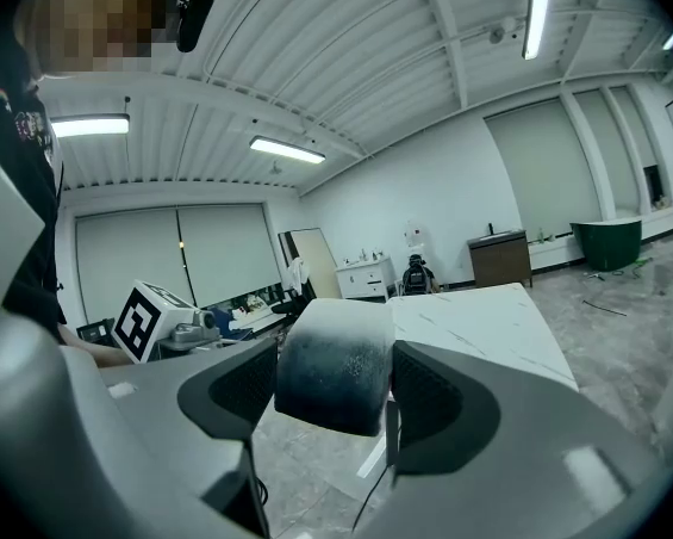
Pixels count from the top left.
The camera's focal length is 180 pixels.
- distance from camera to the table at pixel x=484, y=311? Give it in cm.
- 58 centimetres
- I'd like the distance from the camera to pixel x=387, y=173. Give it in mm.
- 3021 millimetres
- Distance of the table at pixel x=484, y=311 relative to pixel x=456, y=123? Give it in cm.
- 322 centimetres
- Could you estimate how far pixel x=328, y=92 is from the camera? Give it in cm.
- 153 centimetres
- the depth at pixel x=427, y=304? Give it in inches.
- 33 inches
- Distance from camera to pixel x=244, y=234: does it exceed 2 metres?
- yes
